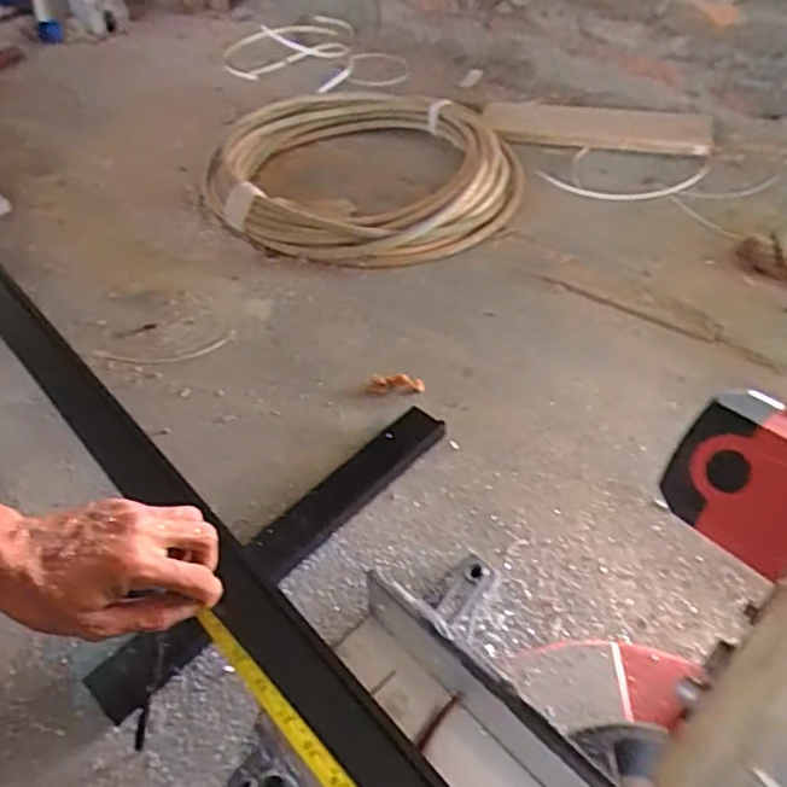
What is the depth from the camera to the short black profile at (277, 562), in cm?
61.9
